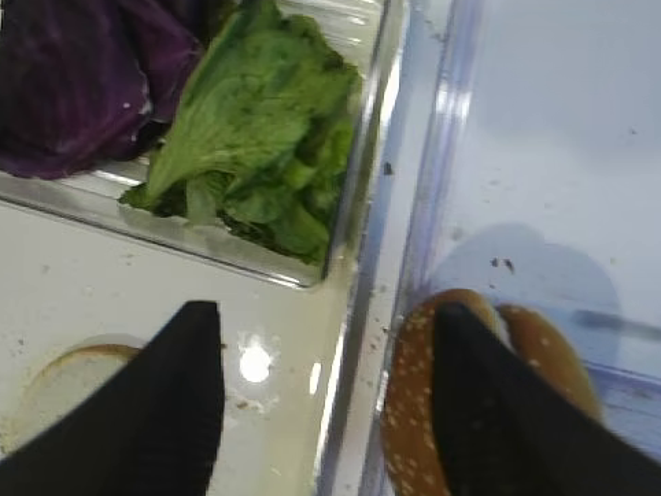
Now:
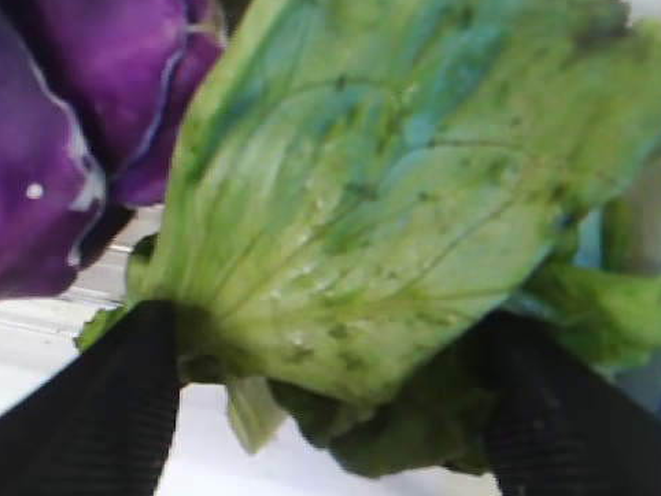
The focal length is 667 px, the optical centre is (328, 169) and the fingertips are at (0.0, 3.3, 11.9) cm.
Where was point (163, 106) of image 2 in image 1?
[178, 79]
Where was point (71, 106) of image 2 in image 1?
[146, 75]
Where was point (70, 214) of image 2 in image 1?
[137, 115]
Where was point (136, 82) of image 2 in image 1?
[170, 69]
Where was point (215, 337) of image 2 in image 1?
[188, 158]
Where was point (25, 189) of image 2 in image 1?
[123, 104]
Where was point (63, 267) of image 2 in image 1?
[129, 141]
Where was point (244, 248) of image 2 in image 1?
[204, 130]
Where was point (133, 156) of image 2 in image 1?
[164, 98]
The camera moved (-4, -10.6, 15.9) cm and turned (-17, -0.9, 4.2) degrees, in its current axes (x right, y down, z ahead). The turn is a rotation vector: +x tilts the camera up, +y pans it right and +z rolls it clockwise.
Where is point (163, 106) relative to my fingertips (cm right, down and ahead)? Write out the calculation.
In image 1: (178, 79)
Lens distortion: small
Corrected for the turn = (178, 79) rotated by (17, 0.9, -4.2) degrees = (162, -124)
Parallax in y = -124 - 106 = -230 px
Pixels from centre = -124 - 169 = -293 px
Depth = (focal length * move down - pixels from centre * move ahead) / parallax = (667 * (-10.6) - (-293) * 15.9) / (-230) = (-7070.2 - (-4658.7)) / (-230) = -2411.5 / (-230) = 10.5 cm
Right of the camera = (x - centre x) * depth / focal length = (163 - 328) * 10.5 / 667 = -2.6 cm
Down from the camera = (y - centre y) * depth / focal length = (106 - 169) * 10.5 / 667 = -1.0 cm
From the fingertips = (right, down, depth) - fingertips = (-2.6, -1.0, 10.5) - (0.0, 3.3, 11.9) = (-2.6, -4.3, -1.4) cm
Between the fingers? no
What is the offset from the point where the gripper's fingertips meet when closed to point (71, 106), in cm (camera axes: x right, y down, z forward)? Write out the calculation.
In image 1: (146, 75)
Lens distortion: small
Corrected for the turn = (146, 75) rotated by (17, 0.9, -4.2) degrees = (127, -126)
Parallax in y = -126 - 106 = -232 px
Pixels from centre = -126 - 169 = -295 px
Depth = (focal length * move down - pixels from centre * move ahead) / parallax = (667 * (-10.6) - (-295) * 15.9) / (-232) = (-7070.2 - (-4690.5)) / (-232) = -2379.7 / (-232) = 10.3 cm
Right of the camera = (x - centre x) * depth / focal length = (71 - 328) * 10.3 / 667 = -4.0 cm
Down from the camera = (y - centre y) * depth / focal length = (106 - 169) * 10.3 / 667 = -1.0 cm
From the fingertips = (right, down, depth) - fingertips = (-4.0, -1.0, 10.3) - (0.0, 3.3, 11.9) = (-4.0, -4.3, -1.6) cm
Between the fingers? no
